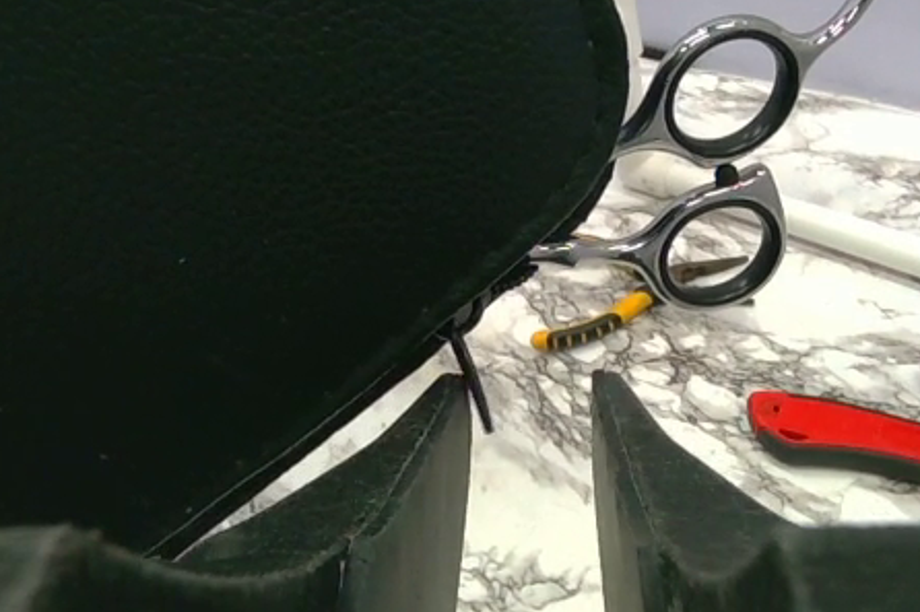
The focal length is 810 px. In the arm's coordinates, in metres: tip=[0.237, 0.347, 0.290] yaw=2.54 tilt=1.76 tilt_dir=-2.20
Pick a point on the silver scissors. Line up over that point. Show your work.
Silver scissors: pixel (652, 128)
Going straight down, the gripper lands at: (527, 393)
Gap right in the image ≈ 0.029 m
Gap up in the image ≈ 0.016 m
Image right, in the arm's axes = (cos(yaw), sin(yaw)) = (cos(2.54), sin(2.54)) = (-0.824, 0.566)
Image up, in the arm's axes = (-sin(yaw), cos(yaw)) = (-0.566, -0.824)
Move = gap right · image right + gap up · image up = 0.029 · (-0.824, 0.566) + 0.016 · (-0.566, -0.824) = (-0.033, 0.003) m
New position = tip + move = (0.237, 0.347) + (-0.033, 0.003) = (0.204, 0.350) m
Length of the move = √((-0.033)² + 0.003²) = 0.033 m
Lined up before moving (within 0.02 m)? 0.033 ≥ 0.02, so no
